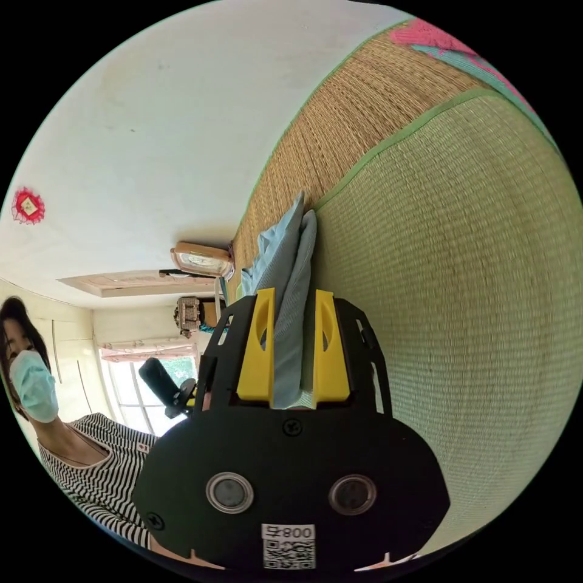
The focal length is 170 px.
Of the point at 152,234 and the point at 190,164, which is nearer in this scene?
the point at 190,164

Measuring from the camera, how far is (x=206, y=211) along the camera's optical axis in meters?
0.60

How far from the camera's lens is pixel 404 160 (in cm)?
12.6

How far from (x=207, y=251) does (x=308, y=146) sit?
748mm

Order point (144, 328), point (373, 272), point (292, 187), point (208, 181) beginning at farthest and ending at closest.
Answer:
1. point (144, 328)
2. point (208, 181)
3. point (292, 187)
4. point (373, 272)

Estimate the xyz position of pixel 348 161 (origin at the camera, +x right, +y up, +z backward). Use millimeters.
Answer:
(81, 199, -198)

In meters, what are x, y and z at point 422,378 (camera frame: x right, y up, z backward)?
(0.134, -0.086, -0.135)

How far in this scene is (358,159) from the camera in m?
0.18

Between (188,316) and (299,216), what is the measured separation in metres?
2.43

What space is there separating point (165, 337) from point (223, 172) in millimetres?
3169

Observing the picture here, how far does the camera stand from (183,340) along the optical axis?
102.61 inches

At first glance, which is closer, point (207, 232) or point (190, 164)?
point (190, 164)

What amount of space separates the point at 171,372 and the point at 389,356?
3.72 metres

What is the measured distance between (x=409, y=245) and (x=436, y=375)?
133mm

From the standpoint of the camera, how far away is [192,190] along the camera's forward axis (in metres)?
0.47

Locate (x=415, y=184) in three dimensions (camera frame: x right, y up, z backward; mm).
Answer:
(125, 114, -124)

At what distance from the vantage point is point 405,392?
0.495 ft

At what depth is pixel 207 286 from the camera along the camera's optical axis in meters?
2.10

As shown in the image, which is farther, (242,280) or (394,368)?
(242,280)

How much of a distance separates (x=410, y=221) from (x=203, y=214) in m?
0.75

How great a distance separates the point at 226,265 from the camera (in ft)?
3.14

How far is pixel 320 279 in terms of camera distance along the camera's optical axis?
278 mm

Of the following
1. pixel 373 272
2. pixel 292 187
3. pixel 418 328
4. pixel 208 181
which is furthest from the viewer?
pixel 208 181
